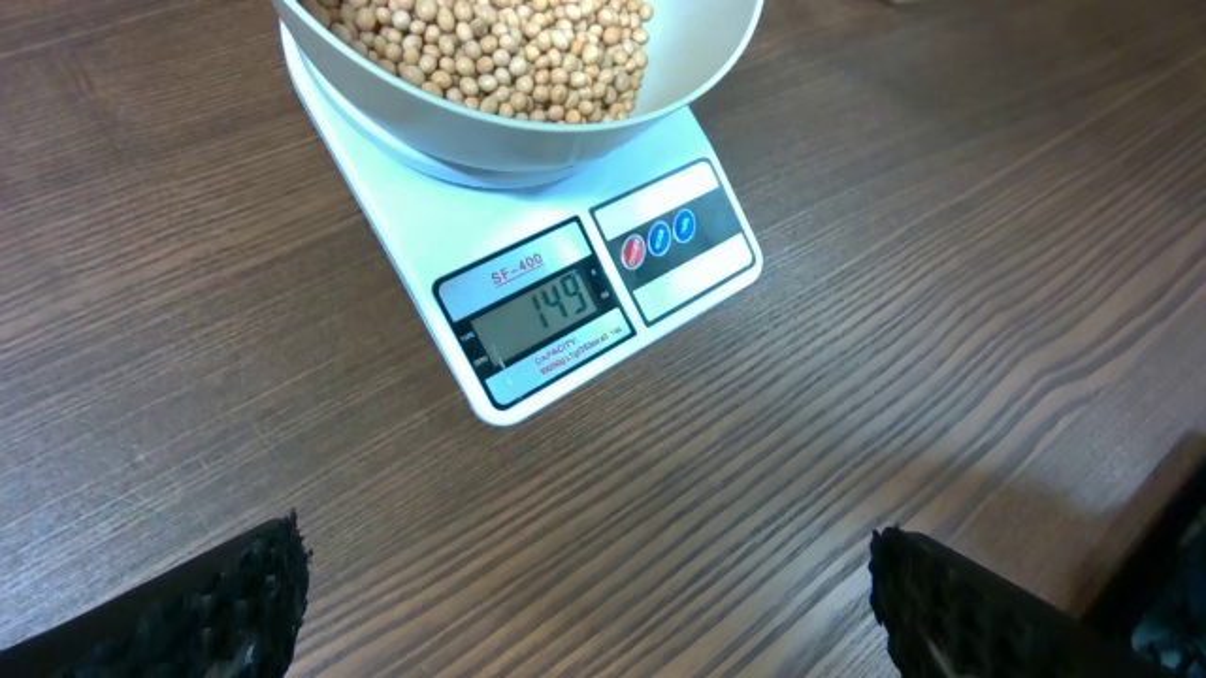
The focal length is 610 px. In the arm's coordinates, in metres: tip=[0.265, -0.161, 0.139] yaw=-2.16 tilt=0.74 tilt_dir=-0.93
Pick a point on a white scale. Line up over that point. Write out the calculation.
White scale: pixel (558, 272)
Spot straight below the gripper: (483, 512)
Error right in the image ≈ 0.022 m
Error up in the image ≈ 0.095 m
Image right, in the arm's axes = (cos(yaw), sin(yaw)) = (cos(-2.16), sin(-2.16)) = (-0.556, -0.831)
Image up, in the arm's axes = (-sin(yaw), cos(yaw)) = (0.831, -0.556)
Move = error right · image right + error up · image up = 0.022 · (-0.556, -0.831) + 0.095 · (0.831, -0.556) = (0.067, -0.071) m
New position = tip + move = (0.265, -0.161) + (0.067, -0.071) = (0.332, -0.232) m
Distance to move = √(0.067² + (-0.071)²) = 0.098 m
Lined up already (within 0.02 m)? 0.098 ≥ 0.02, so no
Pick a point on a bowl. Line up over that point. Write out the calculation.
Bowl: pixel (701, 29)
Spot straight below the gripper: (483, 512)
Error right in the image ≈ 0.060 m
Error up in the image ≈ 0.175 m
Image right, in the arm's axes = (cos(yaw), sin(yaw)) = (cos(-2.16), sin(-2.16)) = (-0.556, -0.831)
Image up, in the arm's axes = (-sin(yaw), cos(yaw)) = (0.831, -0.556)
Move = error right · image right + error up · image up = 0.060 · (-0.556, -0.831) + 0.175 · (0.831, -0.556) = (0.112, -0.147) m
New position = tip + move = (0.265, -0.161) + (0.112, -0.147) = (0.377, -0.308) m
Distance to move = √(0.112² + (-0.147)²) = 0.185 m
Lined up already (within 0.02 m)? 0.185 ≥ 0.02, so no
